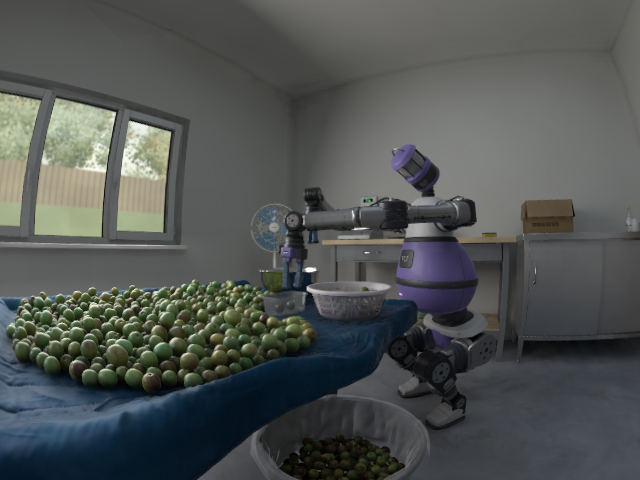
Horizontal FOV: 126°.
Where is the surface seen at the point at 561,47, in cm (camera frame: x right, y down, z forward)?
(231.3, -184.3, 166.5)

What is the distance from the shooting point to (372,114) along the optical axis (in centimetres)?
284.5

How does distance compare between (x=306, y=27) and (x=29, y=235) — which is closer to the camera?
(x=29, y=235)

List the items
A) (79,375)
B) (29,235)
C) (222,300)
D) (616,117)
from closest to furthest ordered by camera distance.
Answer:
1. (79,375)
2. (222,300)
3. (29,235)
4. (616,117)

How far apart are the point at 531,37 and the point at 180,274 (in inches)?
146.52

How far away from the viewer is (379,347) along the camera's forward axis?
657 mm

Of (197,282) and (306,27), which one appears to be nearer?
(197,282)

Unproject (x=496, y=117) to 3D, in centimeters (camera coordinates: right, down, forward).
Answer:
(161.1, -111.8, 216.4)

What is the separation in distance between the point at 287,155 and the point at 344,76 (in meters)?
1.132

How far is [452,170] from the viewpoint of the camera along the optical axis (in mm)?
2412

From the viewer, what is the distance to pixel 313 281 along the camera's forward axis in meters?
1.137

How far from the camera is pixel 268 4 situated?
1734mm

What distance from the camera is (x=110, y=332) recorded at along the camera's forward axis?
0.432m

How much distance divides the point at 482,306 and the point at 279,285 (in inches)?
78.50

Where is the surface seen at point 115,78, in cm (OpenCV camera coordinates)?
(-150.7, -119.0, 154.7)

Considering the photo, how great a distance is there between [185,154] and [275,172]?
1144 millimetres

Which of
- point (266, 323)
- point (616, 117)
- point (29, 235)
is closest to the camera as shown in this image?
point (266, 323)

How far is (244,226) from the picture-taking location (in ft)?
8.989

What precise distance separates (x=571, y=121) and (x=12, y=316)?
362.9cm

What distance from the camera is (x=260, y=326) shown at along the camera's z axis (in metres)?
0.599

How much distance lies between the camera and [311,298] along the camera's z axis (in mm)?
1223

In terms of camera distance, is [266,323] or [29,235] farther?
[29,235]

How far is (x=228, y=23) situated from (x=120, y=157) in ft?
4.652
